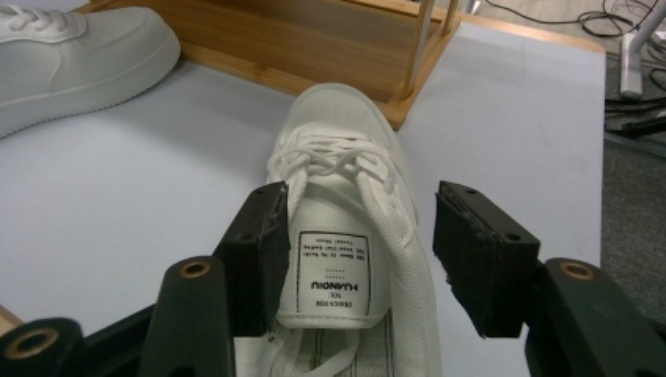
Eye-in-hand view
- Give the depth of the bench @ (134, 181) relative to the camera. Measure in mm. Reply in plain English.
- The distance between the lens and the bench @ (134, 181) is 287 mm.
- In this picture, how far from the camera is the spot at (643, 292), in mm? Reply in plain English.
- As far as I can tell, the spot at (643, 292) is 935 mm from the camera.
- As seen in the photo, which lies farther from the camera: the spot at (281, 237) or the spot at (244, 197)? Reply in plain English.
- Of the two, the spot at (281, 237) and the spot at (244, 197), the farther is the spot at (244, 197).
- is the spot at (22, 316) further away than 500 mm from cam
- No
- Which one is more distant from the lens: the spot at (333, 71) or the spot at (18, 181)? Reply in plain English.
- Between the spot at (18, 181) and the spot at (333, 71), the one that lies farther from the camera is the spot at (333, 71).
